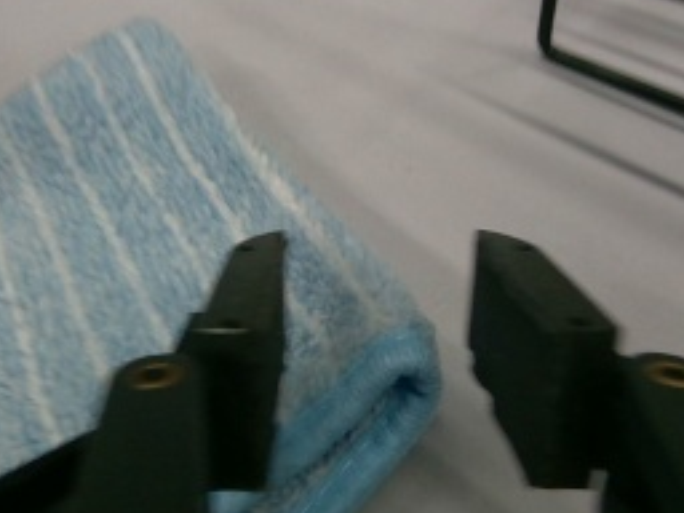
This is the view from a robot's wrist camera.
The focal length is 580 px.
what's the real distance the surface at (52, 295) to the surface at (495, 94)
Approx. 13.3 cm.
Could you check which is nearer to the camera, the surface at (487, 271) or the surface at (463, 450)?
The surface at (487, 271).
Where along the depth axis is the surface at (308, 265), counting from the camera?
Approx. 11.1 cm.
Camera distance of the surface at (530, 503)?
Approx. 11.7 cm.
Let me know whether the surface at (495, 94) is farther from the camera than 10 cm. Yes or no?
Yes.
